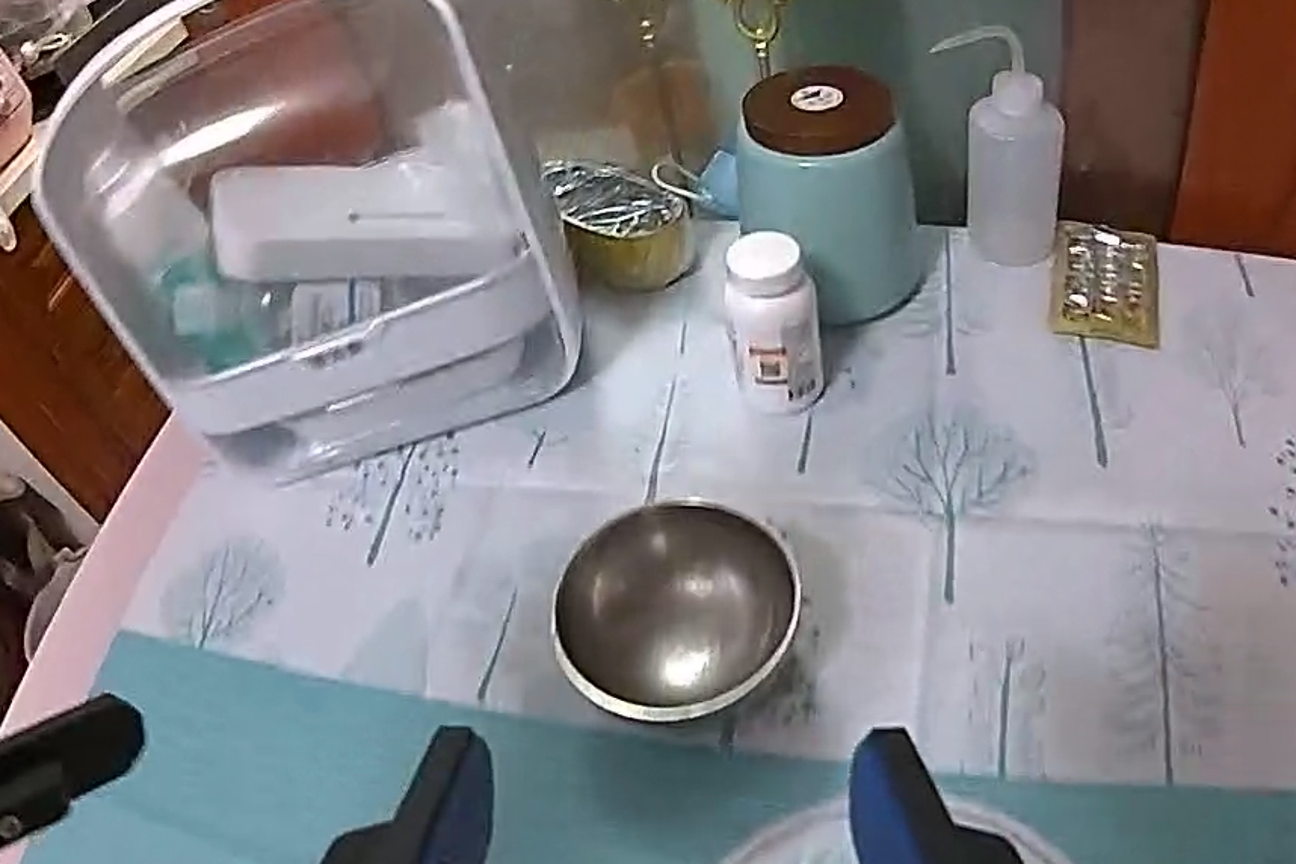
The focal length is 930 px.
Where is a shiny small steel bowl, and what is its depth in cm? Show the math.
Pixel: (678, 603)
Edge pixels: (552, 612), (798, 612)
Apparent size = 798 − 552 = 246 px
True size ≈ 10.9 cm
Depth = focal length × true size ÷ apparent size = 930 × 10.9 ÷ 246 = 41.2 cm
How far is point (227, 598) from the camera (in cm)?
52.1
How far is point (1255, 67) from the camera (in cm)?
45.4
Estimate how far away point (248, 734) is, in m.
0.461
